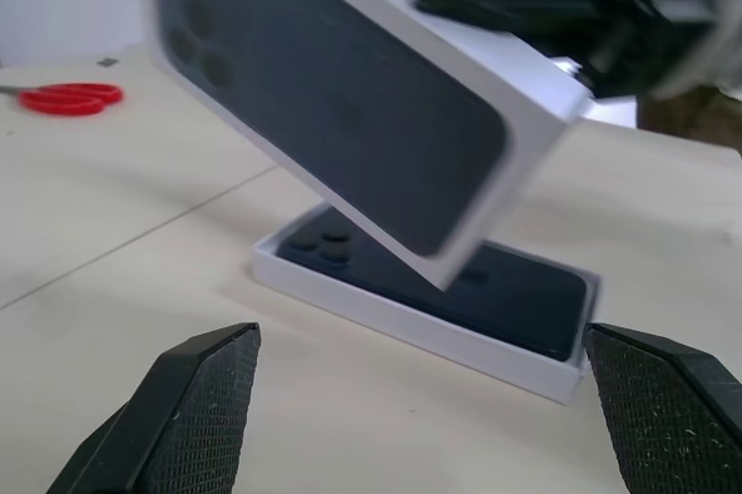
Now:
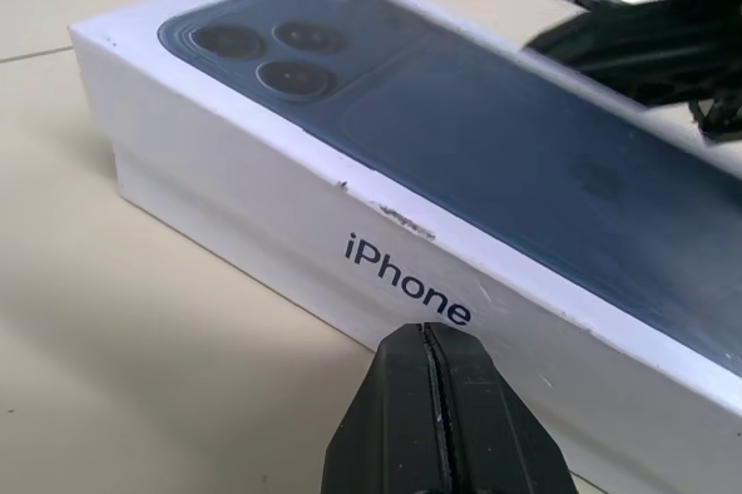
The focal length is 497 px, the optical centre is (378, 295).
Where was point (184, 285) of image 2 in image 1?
[302, 314]
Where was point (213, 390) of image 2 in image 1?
[329, 353]
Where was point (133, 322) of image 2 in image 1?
[285, 332]
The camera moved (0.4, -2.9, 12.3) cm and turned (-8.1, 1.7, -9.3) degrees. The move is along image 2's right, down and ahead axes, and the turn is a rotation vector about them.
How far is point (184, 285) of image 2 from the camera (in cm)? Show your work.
Match in image 1: (302, 314)
Lens distortion: small
With the camera's turn undone = (302, 314) rotated by (8.1, -1.7, 9.3) degrees = (290, 230)
Disparity in x = 290 - 184 = 106 px
Pixels from centre = 290 - 378 = -88 px
Depth = (focal length * move right - pixels from centre * move ahead) / disparity = (497 * 0.4 - (-88) * 12.3) / 106 = (198.8 - (-1082.4)) / 106 = 1281.2 / 106 = 12.1 cm
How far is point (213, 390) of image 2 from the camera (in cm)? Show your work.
Match in image 1: (329, 353)
Lens distortion: small
With the camera's turn undone = (329, 353) rotated by (8.1, -1.7, 9.3) degrees = (311, 273)
Disparity in y = 273 - 390 = -117 px
Pixels from centre = 273 - 295 = -22 px
Depth = (focal length * move down - pixels from centre * move ahead) / disparity = (497 * (-2.9) - (-22) * 12.3) / (-117) = (-1441.3 - (-270.6)) / (-117) = -1170.7 / (-117) = 10.0 cm
